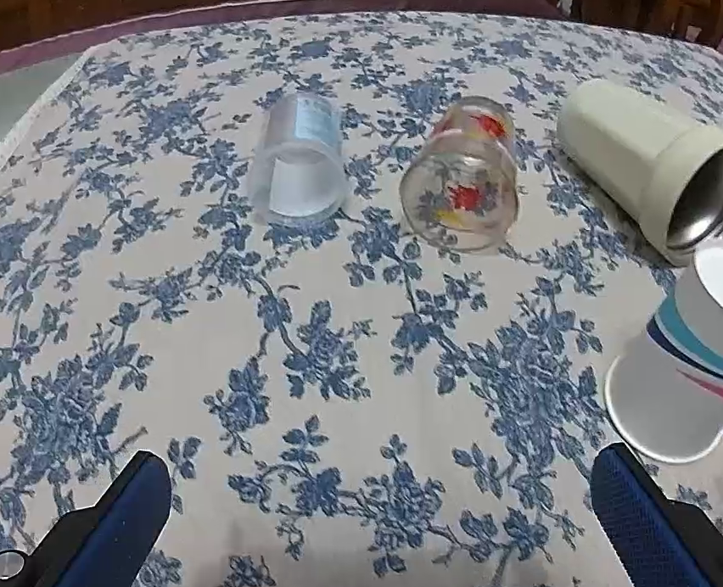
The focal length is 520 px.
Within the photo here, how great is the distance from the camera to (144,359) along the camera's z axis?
0.813 ft

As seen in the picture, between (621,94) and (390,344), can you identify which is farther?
(621,94)

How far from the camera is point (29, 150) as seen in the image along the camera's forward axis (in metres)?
0.415

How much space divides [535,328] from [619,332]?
0.161 feet

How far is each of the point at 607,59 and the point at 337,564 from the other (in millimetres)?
626

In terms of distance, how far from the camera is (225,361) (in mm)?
247

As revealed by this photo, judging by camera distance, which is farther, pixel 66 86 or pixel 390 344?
pixel 66 86

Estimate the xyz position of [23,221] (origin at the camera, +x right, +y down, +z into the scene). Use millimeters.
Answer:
(-259, -56, 336)

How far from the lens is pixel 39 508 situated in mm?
188

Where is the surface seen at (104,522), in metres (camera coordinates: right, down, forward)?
(-0.048, 0.042, 0.082)

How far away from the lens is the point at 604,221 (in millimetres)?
321

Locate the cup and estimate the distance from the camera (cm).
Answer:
(703, 357), 16.6 cm

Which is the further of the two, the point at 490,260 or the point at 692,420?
the point at 490,260

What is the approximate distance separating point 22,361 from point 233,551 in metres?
0.166

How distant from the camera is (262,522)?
0.626ft

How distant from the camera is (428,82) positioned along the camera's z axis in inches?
18.51

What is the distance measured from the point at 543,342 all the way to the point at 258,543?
0.544 feet

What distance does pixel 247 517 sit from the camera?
192 millimetres
